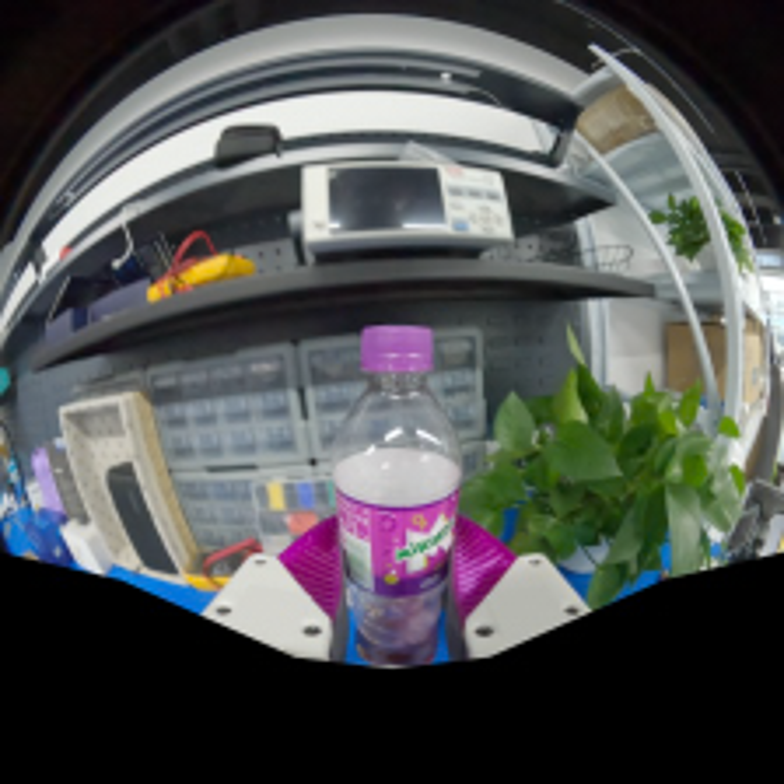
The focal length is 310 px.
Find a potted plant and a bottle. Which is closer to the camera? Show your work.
Potted plant: at (582, 470), depth ≈ 24.8 cm
Bottle: at (397, 456), depth ≈ 10.1 cm
Comparison: 10.1 < 24.8
Closer: bottle
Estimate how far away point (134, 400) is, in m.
0.339
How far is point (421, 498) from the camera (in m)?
0.101
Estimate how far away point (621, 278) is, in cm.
33.7
